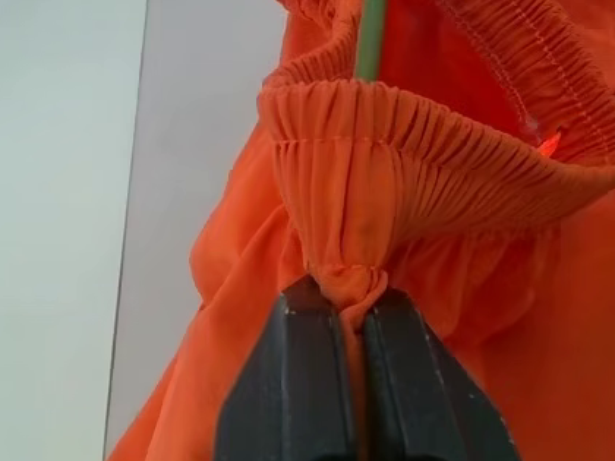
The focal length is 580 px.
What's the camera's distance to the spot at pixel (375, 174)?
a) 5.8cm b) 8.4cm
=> b
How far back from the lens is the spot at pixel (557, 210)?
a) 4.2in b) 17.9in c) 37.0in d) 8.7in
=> a
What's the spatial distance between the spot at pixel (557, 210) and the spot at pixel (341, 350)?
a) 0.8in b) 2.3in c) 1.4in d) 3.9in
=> b
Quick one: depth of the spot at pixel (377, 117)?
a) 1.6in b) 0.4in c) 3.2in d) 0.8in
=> c
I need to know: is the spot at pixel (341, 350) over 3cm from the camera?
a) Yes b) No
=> a
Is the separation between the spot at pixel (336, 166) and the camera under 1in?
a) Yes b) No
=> b
